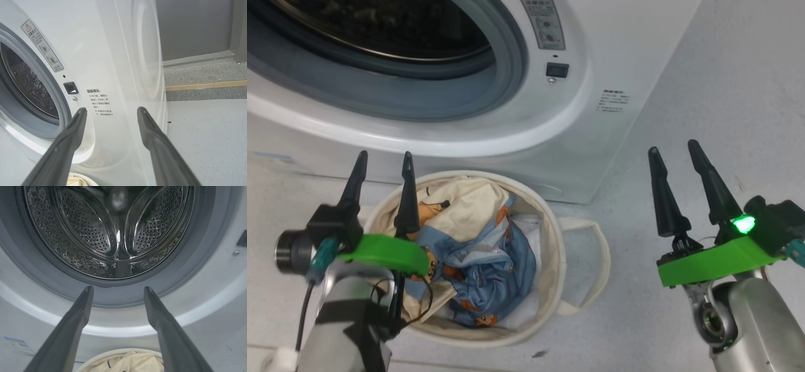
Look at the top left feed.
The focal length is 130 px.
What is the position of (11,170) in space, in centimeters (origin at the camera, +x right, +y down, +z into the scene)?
(-69.3, 48.5, 69.6)

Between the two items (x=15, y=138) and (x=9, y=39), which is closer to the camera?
(x=9, y=39)

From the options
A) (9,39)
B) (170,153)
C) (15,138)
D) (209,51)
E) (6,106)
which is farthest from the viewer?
(209,51)

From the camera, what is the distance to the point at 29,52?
196 millimetres

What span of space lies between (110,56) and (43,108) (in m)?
0.42

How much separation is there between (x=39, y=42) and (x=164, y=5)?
3.075 ft

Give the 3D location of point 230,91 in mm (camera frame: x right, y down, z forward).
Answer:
(609, -7, 762)

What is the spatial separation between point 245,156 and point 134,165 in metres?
0.54

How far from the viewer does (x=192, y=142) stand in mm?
605

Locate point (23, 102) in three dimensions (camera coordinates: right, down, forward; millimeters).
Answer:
(-354, 34, 413)

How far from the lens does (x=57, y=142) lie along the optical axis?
6.8cm

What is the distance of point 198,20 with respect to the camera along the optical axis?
867 mm

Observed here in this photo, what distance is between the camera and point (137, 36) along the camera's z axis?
0.765 feet

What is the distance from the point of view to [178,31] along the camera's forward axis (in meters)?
0.93

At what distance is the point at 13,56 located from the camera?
0.38 meters

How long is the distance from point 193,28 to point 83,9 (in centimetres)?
100.1

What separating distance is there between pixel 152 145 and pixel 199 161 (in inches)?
23.08

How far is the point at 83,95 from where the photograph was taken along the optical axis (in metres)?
0.18

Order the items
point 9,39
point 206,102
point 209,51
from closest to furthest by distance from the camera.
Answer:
1. point 9,39
2. point 206,102
3. point 209,51

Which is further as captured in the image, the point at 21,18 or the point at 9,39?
the point at 9,39

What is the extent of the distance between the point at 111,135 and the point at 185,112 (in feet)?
2.20

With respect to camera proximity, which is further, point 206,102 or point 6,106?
point 206,102

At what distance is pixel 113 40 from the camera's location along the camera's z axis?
145 mm
